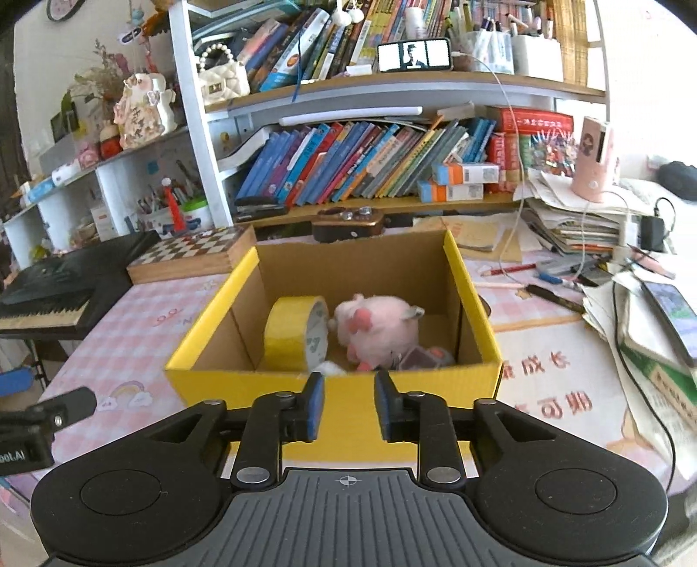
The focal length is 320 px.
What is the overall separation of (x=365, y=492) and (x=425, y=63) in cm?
68.9

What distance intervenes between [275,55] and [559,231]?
671 millimetres

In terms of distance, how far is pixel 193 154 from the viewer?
2.835 feet

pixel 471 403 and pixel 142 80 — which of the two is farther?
pixel 142 80

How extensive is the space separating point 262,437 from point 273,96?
0.684 meters

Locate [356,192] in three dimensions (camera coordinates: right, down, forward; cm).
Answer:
(1.5, -25.5, 73.7)

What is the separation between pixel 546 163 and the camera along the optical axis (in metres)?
0.588

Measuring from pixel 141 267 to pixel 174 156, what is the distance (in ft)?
1.624

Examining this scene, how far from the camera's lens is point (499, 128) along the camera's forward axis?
63.2cm

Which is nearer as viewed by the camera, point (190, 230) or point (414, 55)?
point (414, 55)

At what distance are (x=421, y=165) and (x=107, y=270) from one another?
796 mm

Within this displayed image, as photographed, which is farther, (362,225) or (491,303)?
(362,225)

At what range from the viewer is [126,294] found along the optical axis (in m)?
0.601

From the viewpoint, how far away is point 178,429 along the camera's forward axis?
71 millimetres

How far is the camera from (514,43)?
0.435 m

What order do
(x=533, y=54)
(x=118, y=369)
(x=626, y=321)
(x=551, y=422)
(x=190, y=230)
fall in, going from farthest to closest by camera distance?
1. (x=190, y=230)
2. (x=533, y=54)
3. (x=118, y=369)
4. (x=626, y=321)
5. (x=551, y=422)

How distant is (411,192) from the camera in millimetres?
720

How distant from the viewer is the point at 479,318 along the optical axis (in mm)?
221

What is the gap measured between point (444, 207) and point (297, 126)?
384mm

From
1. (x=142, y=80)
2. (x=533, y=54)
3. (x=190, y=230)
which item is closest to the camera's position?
(x=533, y=54)

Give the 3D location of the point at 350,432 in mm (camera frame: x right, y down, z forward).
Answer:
(0, 96, 227)

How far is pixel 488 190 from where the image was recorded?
2.203 ft

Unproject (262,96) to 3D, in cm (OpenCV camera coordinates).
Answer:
(-18.1, -42.2, 55.8)
